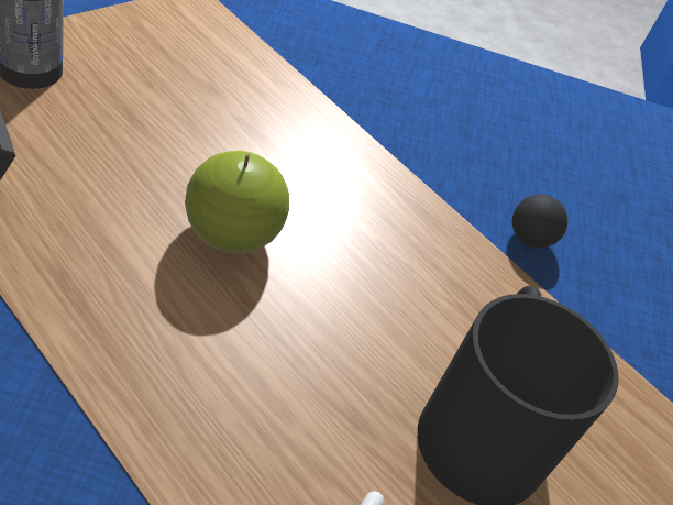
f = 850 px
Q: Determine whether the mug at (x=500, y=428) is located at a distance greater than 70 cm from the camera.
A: No
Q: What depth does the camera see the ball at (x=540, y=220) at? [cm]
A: 66.1
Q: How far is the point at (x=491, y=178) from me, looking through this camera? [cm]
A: 74.0
